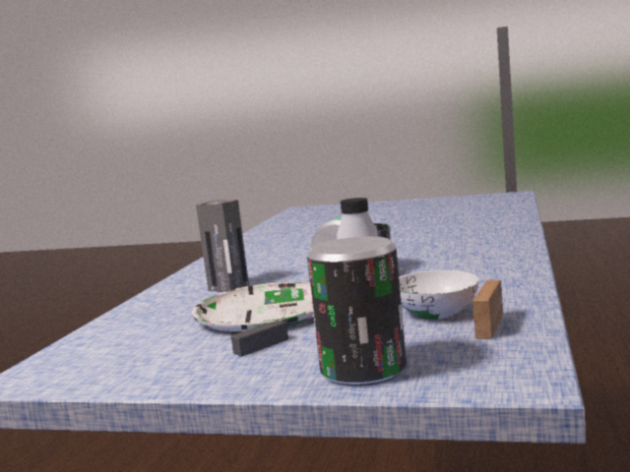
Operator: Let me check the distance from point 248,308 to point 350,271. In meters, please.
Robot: approx. 0.297m
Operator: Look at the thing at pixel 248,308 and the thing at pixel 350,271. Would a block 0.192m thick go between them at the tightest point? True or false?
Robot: false
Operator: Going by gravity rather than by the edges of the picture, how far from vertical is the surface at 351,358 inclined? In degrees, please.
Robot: approx. 0 deg
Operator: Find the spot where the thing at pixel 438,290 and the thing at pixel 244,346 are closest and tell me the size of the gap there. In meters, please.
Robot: approx. 0.113m
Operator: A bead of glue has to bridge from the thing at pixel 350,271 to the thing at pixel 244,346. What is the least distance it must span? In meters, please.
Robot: approx. 0.083m
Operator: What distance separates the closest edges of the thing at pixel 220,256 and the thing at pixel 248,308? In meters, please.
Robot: approx. 0.038m
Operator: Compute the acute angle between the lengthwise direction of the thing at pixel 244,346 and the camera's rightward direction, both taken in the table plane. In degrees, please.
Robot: approx. 40 deg
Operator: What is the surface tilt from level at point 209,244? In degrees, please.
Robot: approx. 90 deg
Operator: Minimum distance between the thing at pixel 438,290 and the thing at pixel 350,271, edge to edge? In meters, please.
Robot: approx. 0.079m
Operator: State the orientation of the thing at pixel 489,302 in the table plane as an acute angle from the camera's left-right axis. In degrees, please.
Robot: approx. 67 deg
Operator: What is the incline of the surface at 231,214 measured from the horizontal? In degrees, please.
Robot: approx. 90 deg
